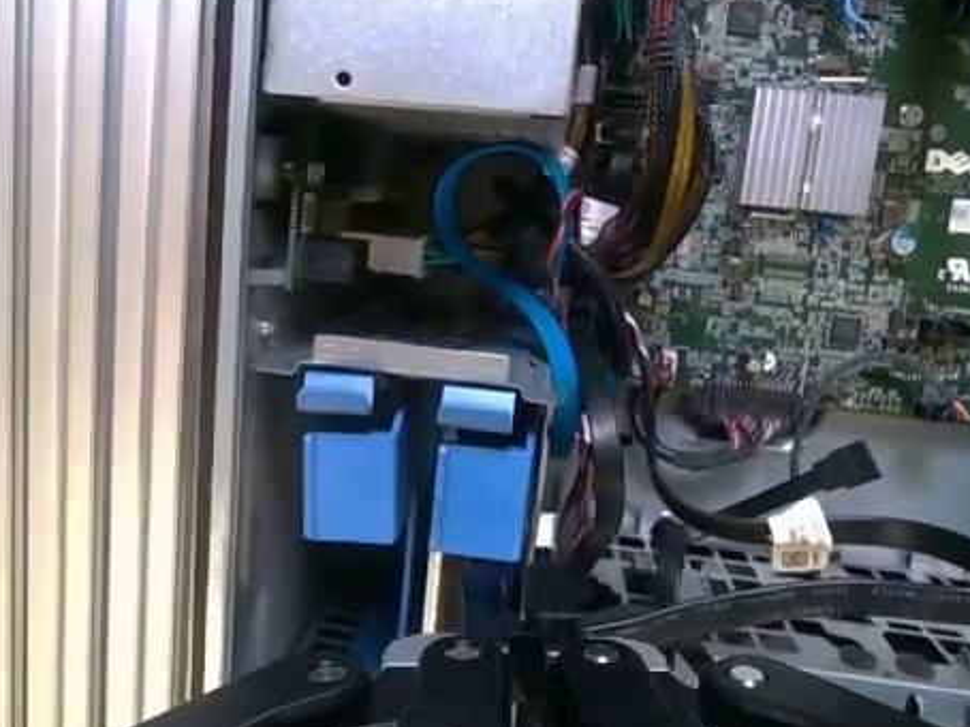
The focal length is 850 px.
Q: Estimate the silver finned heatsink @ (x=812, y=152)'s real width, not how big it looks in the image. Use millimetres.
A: About 42 mm
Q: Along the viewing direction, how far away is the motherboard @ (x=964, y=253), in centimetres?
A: About 29.6 cm
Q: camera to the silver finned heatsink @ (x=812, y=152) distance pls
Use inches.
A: About 11.3 in
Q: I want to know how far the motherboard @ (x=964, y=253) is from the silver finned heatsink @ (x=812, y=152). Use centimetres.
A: About 6.7 cm
